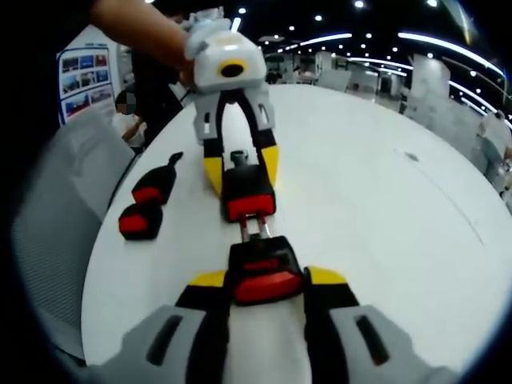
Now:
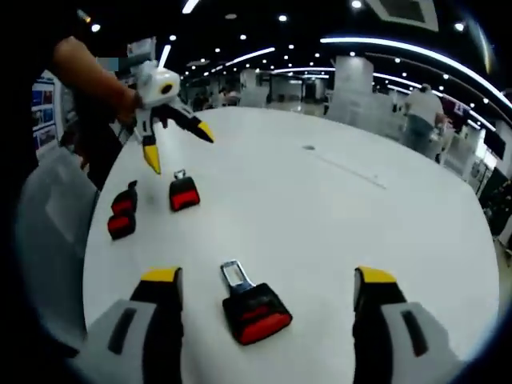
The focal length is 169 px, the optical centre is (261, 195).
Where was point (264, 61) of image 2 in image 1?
[340, 46]
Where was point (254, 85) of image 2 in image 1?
[330, 68]
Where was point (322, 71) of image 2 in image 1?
[398, 67]
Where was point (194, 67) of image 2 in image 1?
[267, 42]
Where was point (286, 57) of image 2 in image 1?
[363, 45]
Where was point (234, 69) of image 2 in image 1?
[309, 50]
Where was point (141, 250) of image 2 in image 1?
[159, 276]
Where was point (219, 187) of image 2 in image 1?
[304, 192]
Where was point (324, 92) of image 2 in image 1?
[399, 89]
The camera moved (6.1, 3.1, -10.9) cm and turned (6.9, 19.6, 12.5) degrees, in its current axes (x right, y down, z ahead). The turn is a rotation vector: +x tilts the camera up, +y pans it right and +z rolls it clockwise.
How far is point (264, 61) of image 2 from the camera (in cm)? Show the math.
Match in image 1: (340, 46)
Lens distortion: too large to triangulate
Depth by eye ≈ 463.5 cm
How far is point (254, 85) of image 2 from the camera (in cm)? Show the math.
Match in image 1: (330, 68)
Lens distortion: too large to triangulate
Depth by eye ≈ 512.1 cm
